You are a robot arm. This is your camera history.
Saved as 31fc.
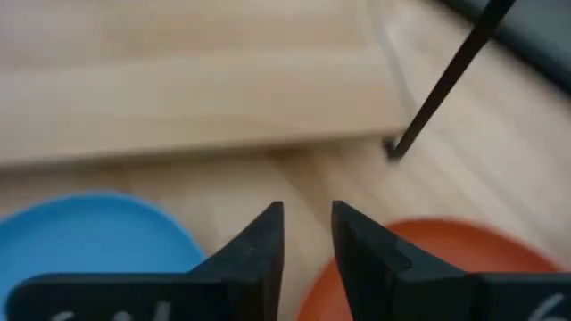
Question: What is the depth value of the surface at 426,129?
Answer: 245 millimeters

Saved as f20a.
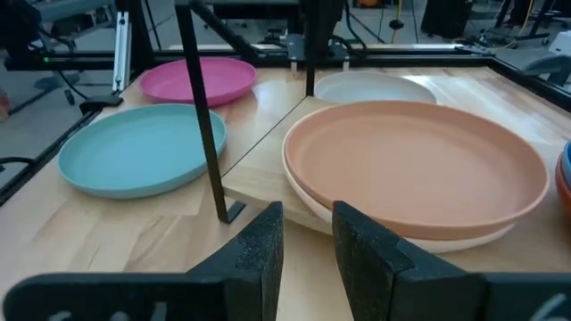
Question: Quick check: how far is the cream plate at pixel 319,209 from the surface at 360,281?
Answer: 111 millimeters

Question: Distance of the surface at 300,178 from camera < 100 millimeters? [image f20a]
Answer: nope

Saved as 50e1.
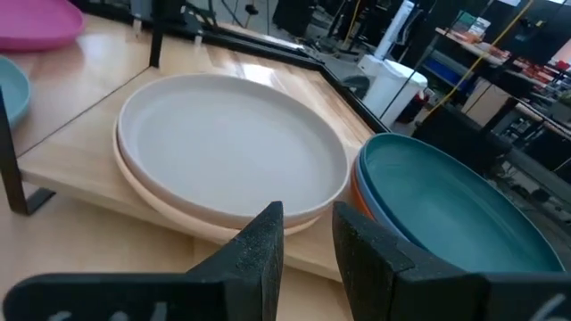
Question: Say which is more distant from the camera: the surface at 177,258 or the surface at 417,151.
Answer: the surface at 417,151

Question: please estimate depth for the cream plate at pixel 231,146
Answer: 243 millimeters

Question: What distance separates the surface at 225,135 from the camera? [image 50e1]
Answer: 250 millimeters

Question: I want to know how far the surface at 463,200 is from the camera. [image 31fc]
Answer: 216 millimeters

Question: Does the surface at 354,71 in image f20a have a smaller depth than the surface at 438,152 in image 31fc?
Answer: nope

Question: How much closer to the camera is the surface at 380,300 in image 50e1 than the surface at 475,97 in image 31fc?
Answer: 194 millimeters

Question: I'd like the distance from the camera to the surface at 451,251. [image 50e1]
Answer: 242 millimeters

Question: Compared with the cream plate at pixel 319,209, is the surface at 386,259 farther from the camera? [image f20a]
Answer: nope

